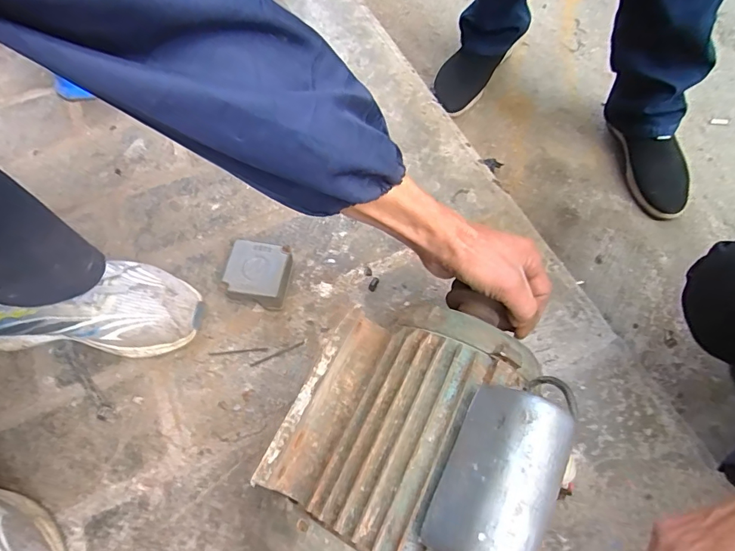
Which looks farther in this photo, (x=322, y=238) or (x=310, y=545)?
(x=322, y=238)

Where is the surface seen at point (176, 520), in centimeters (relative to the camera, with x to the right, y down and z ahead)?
(-19.3, 24.9, 45.5)

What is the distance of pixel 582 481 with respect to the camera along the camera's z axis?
0.464 m

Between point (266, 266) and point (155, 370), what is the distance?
0.575 ft

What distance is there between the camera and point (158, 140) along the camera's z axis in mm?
672

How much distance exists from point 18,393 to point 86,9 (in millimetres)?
480

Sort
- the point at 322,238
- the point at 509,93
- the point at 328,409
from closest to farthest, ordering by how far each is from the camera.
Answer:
the point at 328,409 < the point at 322,238 < the point at 509,93

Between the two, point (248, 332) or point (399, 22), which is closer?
point (248, 332)

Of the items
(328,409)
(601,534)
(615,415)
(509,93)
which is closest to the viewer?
(328,409)

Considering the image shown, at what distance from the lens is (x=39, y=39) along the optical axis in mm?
217

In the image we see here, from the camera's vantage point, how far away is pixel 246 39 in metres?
0.275

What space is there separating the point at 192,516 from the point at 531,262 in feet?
1.371

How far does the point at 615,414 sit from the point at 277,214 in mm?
475

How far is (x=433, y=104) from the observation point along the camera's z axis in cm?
70.0

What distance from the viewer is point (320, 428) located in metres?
0.355

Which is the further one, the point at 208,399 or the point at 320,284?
the point at 320,284

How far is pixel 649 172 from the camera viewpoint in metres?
0.783

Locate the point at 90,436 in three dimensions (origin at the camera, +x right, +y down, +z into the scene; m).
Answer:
(-0.303, 0.177, 0.491)

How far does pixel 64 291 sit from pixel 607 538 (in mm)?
561

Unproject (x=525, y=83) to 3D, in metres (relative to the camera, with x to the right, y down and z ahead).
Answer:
(0.326, -0.396, 0.927)

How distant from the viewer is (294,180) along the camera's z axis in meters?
0.298

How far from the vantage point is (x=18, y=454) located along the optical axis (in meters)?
0.486

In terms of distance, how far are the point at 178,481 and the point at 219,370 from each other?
0.120 meters
